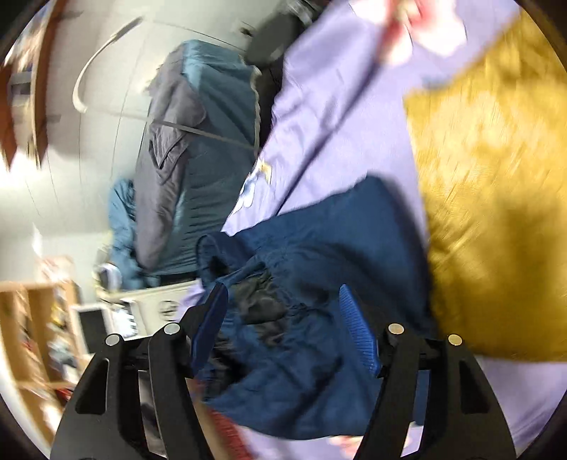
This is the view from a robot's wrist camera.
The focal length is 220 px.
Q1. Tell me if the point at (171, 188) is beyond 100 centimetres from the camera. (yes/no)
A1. No

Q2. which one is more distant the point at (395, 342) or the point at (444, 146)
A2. point at (444, 146)

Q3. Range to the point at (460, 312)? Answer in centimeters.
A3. 10.6

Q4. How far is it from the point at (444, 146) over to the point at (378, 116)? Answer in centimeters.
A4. 10.6

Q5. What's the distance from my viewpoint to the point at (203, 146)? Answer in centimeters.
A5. 74.5

